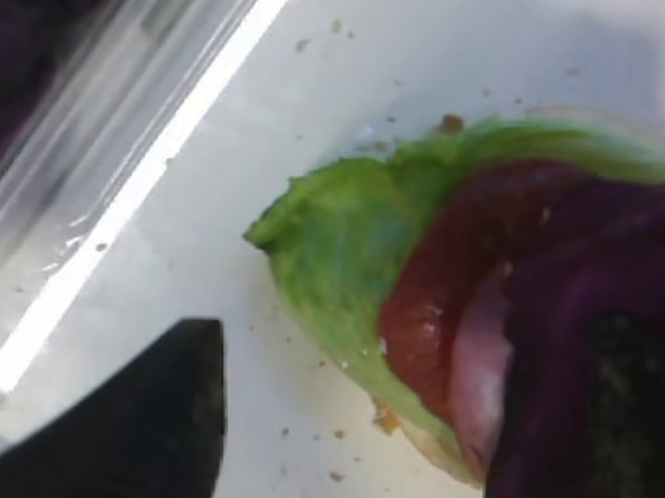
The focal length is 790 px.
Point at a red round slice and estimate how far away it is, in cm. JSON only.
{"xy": [499, 206], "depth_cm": 15.8}
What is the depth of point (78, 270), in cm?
19.0
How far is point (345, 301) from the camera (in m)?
0.167
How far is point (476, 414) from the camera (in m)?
0.152
